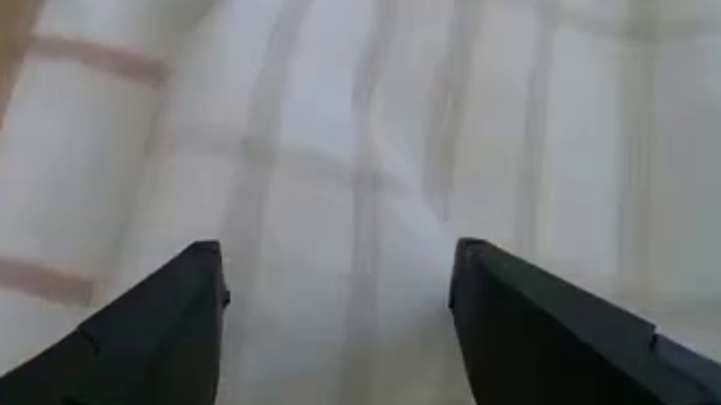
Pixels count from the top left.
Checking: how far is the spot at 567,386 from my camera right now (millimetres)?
The depth is 76 mm.
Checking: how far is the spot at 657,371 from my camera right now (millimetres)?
The depth is 70 mm.
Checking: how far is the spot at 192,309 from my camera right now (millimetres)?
The depth is 81 mm.
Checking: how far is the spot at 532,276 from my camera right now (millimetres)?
The depth is 93 mm.
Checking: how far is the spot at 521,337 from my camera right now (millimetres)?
The depth is 86 mm.
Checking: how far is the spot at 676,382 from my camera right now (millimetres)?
The depth is 68 mm.
